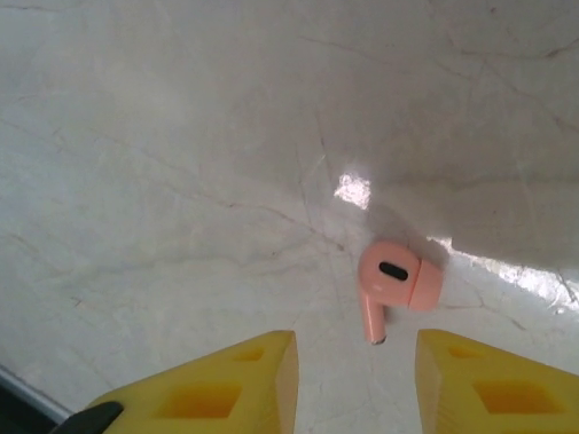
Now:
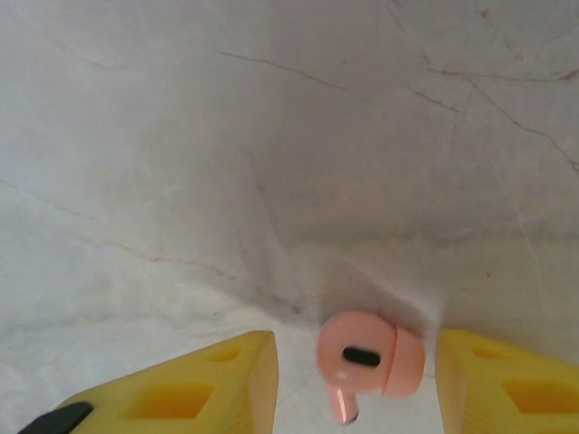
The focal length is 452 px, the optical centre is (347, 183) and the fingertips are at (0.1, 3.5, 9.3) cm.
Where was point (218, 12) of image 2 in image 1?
[304, 9]
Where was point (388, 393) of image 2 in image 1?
[412, 307]
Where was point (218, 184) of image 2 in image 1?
[289, 140]
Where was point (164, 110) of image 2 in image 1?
[254, 81]
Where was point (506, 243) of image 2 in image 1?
[508, 185]
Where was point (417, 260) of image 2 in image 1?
[439, 200]
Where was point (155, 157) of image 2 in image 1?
[243, 119]
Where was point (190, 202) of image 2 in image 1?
[266, 155]
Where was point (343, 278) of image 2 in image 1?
[380, 218]
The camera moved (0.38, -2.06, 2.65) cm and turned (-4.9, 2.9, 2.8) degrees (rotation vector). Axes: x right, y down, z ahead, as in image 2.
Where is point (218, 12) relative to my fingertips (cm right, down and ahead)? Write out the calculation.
Same point in image 1: (304, 9)
Lens distortion: small
With the camera's turn undone = (304, 9) rotated by (4.9, -2.9, -2.8) degrees = (269, -35)
Parallax in x = 269 − 218 = 51 px
Pixels from centre = 269 − 347 = -78 px
Depth = (focal length × move right − pixels from centre × move ahead) ÷ parallax = (452 × 0.38 − (-78) × 2.65) ÷ 51 = (171.76 − (-206.7)) ÷ 51 = 378.46 ÷ 51 = 7.4 cm
Right of the camera = (x − centre x) × depth ÷ focal length = (218 − 347) × 7.4 ÷ 452 = -2.1 cm
Down from the camera = (y − centre y) × depth ÷ focal length = (12 − 183) × 7.4 ÷ 452 = -2.8 cm
Offset = (right, down, depth) − fingertips = (-2.1, -2.8, 7.4) − (0.1, 3.5, 9.3) = (-2.2, -6.3, -1.9) cm
Is that point where the fingertips would close? no
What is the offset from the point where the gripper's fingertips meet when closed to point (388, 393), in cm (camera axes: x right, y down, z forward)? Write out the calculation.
Same point in image 1: (412, 307)
Lens distortion: small
With the camera's turn undone = (412, 307) rotated by (4.9, -2.9, -2.8) degrees = (393, 263)
Parallax in y = 263 − 393 = -130 px
Pixels from centre = 263 − 183 = 80 px
Depth = (focal length × move down − pixels from centre × move ahead) ÷ parallax = (452 × (-2.06) − 80 × 2.65) ÷ (-130) = (-931.12 − 212) ÷ (-130) = -1143.12 ÷ (-130) = 8.8 cm
Right of the camera = (x − centre x) × depth ÷ focal length = (388 − 347) × 8.8 ÷ 452 = 0.8 cm
Down from the camera = (y − centre y) × depth ÷ focal length = (393 − 183) × 8.8 ÷ 452 = 4.1 cm
Offset = (right, down, depth) − fingertips = (0.8, 4.1, 8.8) − (0.1, 3.5, 9.3) = (0.7, 0.6, -0.5) cm
Is that point where the fingertips would close? yes
